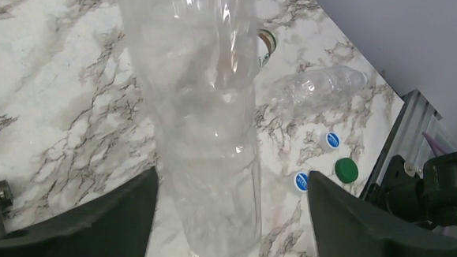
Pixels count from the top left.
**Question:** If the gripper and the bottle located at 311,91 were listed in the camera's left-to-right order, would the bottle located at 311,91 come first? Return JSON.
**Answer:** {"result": "no"}

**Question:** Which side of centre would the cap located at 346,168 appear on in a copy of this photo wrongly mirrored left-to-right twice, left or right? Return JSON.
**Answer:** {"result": "right"}

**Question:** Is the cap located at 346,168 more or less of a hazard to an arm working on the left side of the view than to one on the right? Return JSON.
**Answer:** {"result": "less"}

